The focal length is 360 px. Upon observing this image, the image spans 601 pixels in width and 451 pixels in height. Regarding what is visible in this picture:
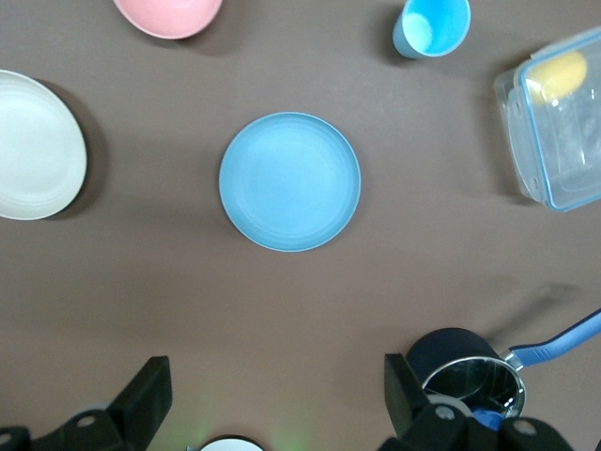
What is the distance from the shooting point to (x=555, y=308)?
1.985ft

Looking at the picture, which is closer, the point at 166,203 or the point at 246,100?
the point at 246,100

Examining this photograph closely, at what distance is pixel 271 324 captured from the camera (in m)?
0.60

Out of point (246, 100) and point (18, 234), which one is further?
point (18, 234)

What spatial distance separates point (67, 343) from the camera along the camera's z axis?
1.965 feet

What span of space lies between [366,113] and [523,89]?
7.62 inches

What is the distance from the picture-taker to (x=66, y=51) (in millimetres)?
482

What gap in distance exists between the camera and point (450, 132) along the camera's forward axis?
525 mm

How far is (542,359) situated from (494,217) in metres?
0.22

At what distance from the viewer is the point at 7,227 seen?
542 mm

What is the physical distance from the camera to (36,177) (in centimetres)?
50.4

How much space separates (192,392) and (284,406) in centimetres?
16.4

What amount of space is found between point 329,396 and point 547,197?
1.536 ft

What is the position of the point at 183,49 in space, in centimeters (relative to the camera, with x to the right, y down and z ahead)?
(-16.1, -23.9, 48.6)

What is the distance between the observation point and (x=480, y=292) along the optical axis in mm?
594

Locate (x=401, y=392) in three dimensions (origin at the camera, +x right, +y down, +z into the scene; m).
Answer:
(0.033, 0.055, 0.121)

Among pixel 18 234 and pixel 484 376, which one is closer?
pixel 18 234

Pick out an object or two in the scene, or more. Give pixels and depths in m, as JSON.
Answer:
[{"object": "dark pot", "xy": [462, 365], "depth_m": 0.582}]
